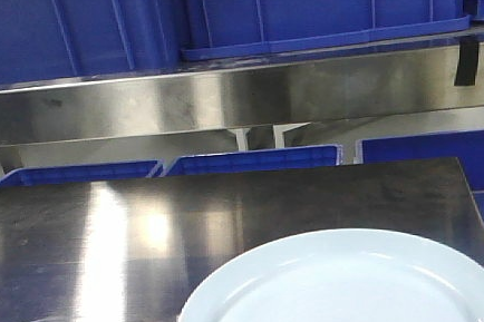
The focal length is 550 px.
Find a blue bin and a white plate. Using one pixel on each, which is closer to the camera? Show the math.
Blue bin: at (240, 17), depth ≈ 68.9 cm
White plate: at (428, 318), depth ≈ 32.5 cm
Compare the depths: 32.5 < 68.9
Closer: white plate
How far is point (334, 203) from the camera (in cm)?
48.2
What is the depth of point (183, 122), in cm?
55.7
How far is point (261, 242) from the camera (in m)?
0.436
